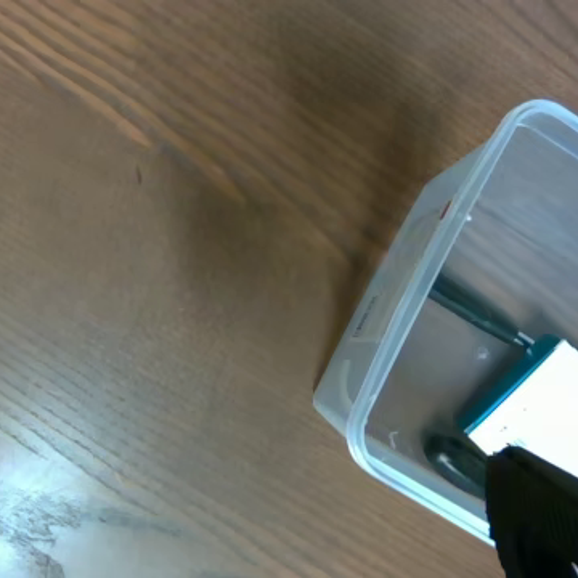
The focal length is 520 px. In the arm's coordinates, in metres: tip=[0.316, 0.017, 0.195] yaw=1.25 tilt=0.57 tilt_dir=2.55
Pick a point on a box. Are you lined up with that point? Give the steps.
Box: at (553, 223)
Going straight down, the gripper lands at: (175, 380)
Error right in the picture ≈ 0.245 m
Error up in the picture ≈ 0.102 m
Picture right, in the arm's axes = (cos(yaw), sin(yaw)) = (cos(1.25), sin(1.25)) = (0.315, 0.949)
Picture up, in the arm's axes = (-sin(yaw), cos(yaw)) = (-0.949, 0.315)
Move = error right × picture right + error up × picture up = 0.245 × (0.315, 0.949) + 0.102 × (-0.949, 0.315) = (-0.020, 0.265) m
Target = tip + move = (0.316, 0.017) + (-0.020, 0.265) = (0.296, 0.282) m
Length of the move = √((-0.020)² + 0.265²) = 0.266 m
Lined up (within 0.02 m)? 0.266 ≥ 0.02, so no
